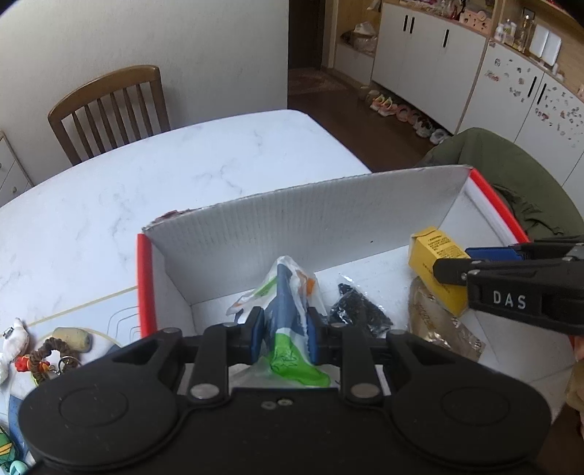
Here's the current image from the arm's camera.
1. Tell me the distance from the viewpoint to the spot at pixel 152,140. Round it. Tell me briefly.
The z-distance from the camera to the spot at pixel 152,140 is 40 centimetres.
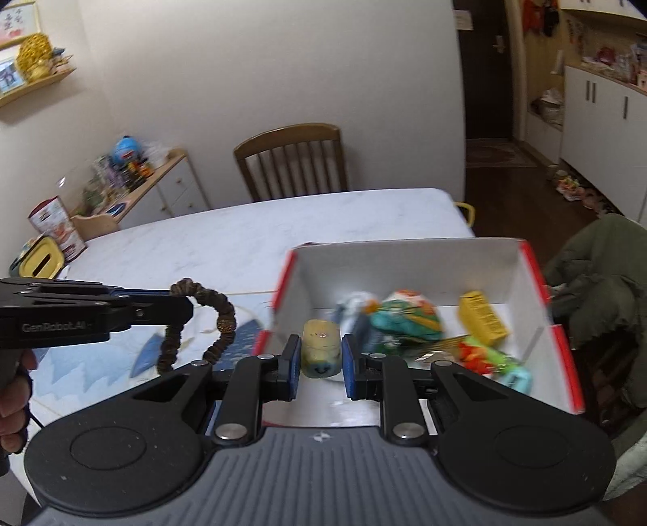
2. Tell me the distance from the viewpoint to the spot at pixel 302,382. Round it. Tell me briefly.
The z-distance from the camera to the spot at pixel 302,382 is 34 centimetres.
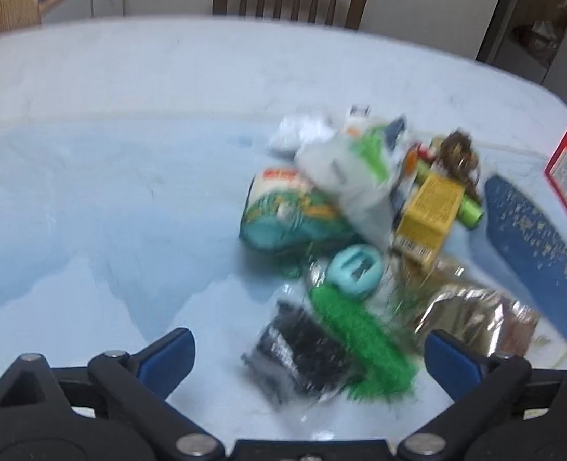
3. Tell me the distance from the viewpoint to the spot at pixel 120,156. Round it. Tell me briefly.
The z-distance from the camera to the spot at pixel 120,156 is 30 centimetres.
